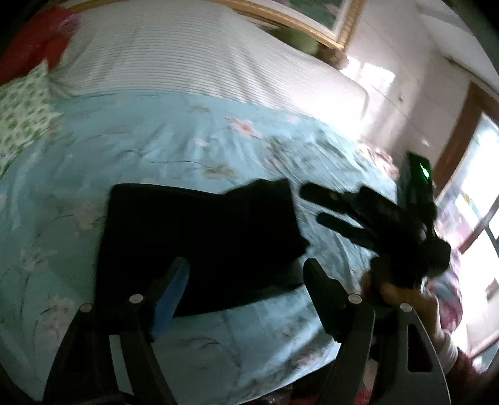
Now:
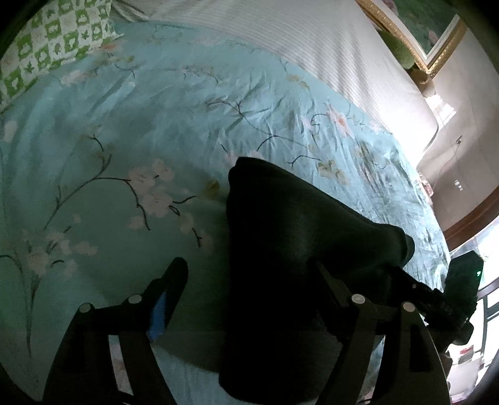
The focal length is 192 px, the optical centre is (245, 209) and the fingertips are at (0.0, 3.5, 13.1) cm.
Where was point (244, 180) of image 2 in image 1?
[113, 201]
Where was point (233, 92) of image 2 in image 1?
[139, 140]
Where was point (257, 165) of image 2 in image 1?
[123, 187]
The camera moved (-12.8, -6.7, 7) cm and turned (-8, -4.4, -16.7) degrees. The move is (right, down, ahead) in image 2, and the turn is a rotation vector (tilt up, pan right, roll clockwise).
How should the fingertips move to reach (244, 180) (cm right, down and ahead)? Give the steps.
Match in image 1: (113, 201)
Lens distortion: too large to triangulate
Depth by eye: about 13.5 cm
Right of the camera = (x - centre x) * depth / focal length = (244 - 245) * 13.5 / 192 = -0.1 cm
Down from the camera = (y - centre y) * depth / focal length = (180 - 209) * 13.5 / 192 = -2.0 cm
Offset = (right, down, depth) - fingertips = (-0.1, -2.0, 13.5) - (0.0, 3.5, 13.1) = (-0.1, -5.5, 0.4) cm
Between the fingers? no
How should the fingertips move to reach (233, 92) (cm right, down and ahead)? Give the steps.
Match in image 1: (139, 140)
Lens distortion: too large to triangulate
Depth by eye: about 26.9 cm
Right of the camera: about -1.9 cm
Down from the camera: about -18.9 cm
Offset = (right, down, depth) - fingertips = (-1.9, -18.9, 26.9) - (0.0, 3.5, 13.1) = (-1.9, -22.4, 13.8) cm
Between the fingers? no
